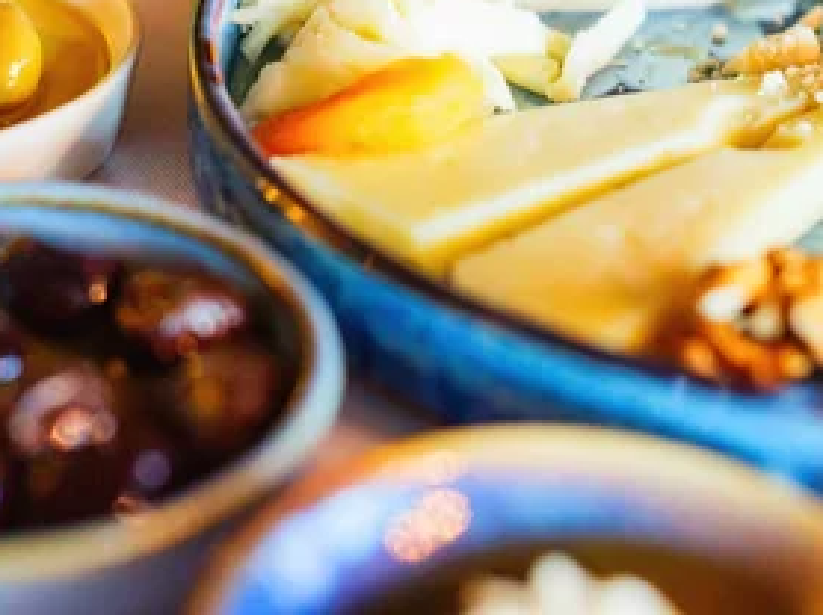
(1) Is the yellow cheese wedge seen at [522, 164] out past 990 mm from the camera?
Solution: no
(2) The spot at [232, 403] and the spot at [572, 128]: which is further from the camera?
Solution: spot at [572, 128]
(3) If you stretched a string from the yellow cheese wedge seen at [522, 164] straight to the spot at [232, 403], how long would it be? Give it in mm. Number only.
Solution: 90
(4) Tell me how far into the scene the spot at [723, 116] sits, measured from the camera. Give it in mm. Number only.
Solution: 539
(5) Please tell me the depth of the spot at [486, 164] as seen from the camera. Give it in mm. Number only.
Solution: 519
